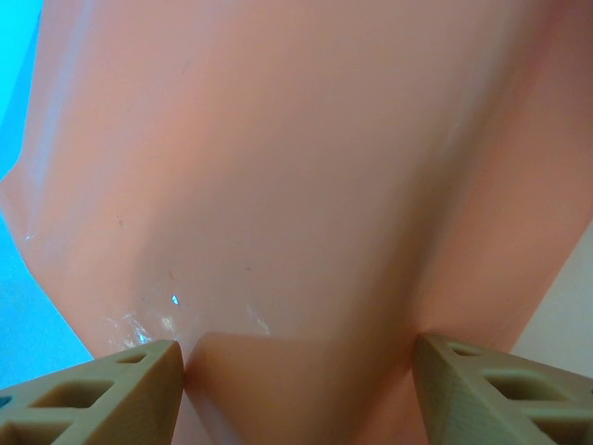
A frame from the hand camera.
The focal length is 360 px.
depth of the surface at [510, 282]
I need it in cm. 9.8 centimeters
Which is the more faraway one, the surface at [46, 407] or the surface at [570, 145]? the surface at [570, 145]
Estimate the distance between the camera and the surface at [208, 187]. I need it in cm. 10.0 centimeters
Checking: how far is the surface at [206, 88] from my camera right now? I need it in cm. 10.4 centimeters
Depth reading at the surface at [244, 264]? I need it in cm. 9.1 centimeters
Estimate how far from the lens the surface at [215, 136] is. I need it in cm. 10.0 centimeters
